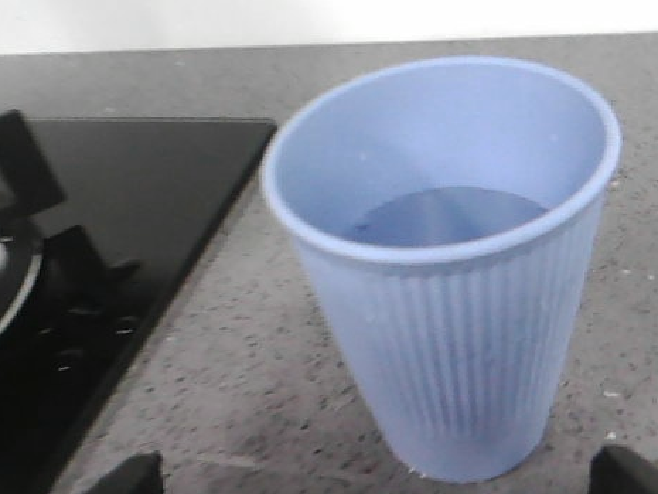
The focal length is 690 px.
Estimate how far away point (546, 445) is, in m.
0.224
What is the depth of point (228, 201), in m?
0.342
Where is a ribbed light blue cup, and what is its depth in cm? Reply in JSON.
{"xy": [452, 333], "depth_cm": 15.3}
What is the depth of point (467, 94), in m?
0.189
